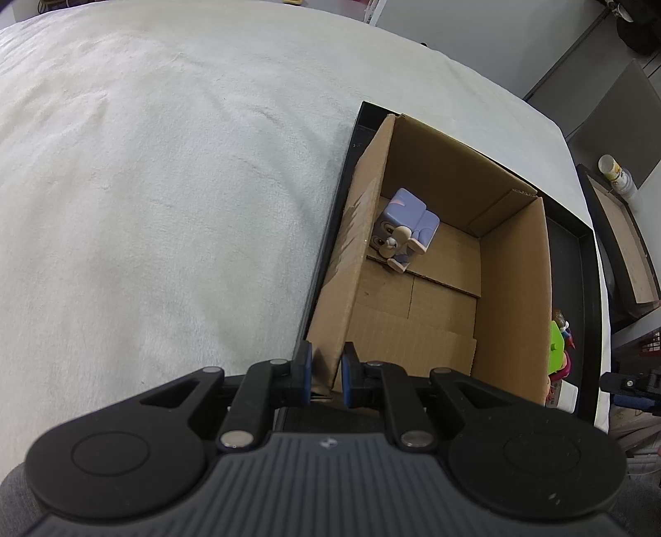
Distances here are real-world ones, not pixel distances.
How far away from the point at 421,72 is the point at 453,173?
326 mm

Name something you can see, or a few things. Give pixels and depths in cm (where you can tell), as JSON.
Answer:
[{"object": "small bottle", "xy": [616, 172]}, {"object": "wooden-bottomed tray", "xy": [628, 248]}, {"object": "white cloth", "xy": [165, 186], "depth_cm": 23.8}, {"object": "brown cardboard box", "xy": [512, 289], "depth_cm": 22.6}, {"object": "lilac block figurine", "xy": [407, 225], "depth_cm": 22.0}]

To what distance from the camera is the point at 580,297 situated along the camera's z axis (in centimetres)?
33.9

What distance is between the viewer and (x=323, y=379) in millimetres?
143

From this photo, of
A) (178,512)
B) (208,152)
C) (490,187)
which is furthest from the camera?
(208,152)

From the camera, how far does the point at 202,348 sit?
0.20 meters

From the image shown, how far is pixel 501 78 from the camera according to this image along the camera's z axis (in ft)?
3.87

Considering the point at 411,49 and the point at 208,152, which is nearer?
the point at 208,152

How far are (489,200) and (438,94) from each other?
27.6 cm

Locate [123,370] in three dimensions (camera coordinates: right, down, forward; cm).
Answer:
(-15.1, 7.0, 18.4)

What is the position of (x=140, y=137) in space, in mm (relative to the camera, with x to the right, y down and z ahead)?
(-191, -143, 249)

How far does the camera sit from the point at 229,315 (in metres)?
0.22

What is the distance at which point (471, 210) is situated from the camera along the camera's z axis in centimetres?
26.4

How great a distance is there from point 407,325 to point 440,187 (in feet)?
0.40

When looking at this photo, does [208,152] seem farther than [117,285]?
Yes

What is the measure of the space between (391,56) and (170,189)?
1.386 feet

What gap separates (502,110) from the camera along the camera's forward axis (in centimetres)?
44.9

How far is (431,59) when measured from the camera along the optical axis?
448 millimetres
